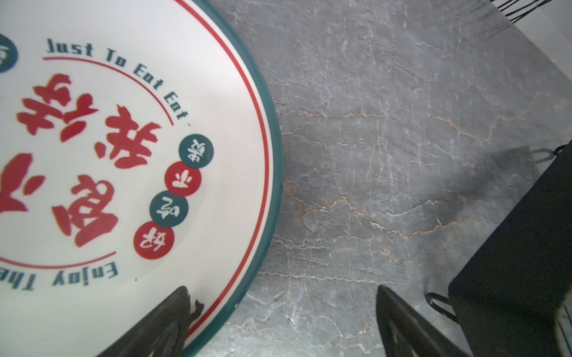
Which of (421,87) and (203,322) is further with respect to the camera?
(421,87)

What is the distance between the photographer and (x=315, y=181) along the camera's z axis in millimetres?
144

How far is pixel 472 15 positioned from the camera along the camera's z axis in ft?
0.741

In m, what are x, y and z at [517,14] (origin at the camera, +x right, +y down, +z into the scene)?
(0.326, -0.217, 0.279)

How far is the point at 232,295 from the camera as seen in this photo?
3.96 inches

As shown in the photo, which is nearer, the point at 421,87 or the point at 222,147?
the point at 222,147

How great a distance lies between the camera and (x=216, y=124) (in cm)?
11.5

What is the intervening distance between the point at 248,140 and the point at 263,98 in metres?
0.023

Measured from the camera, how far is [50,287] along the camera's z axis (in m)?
0.091

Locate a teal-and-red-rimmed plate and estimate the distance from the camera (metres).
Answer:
(124, 154), 0.103 metres

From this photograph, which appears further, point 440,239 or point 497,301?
point 440,239

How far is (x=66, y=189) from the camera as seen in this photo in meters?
0.095

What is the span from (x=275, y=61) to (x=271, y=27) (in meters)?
0.024

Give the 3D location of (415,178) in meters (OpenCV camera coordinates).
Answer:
(0.115, -0.002, 0.175)

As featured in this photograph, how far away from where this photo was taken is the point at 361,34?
0.560ft

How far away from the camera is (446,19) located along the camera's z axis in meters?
0.210

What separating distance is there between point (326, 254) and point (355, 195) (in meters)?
0.047

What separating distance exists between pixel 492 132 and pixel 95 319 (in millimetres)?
355
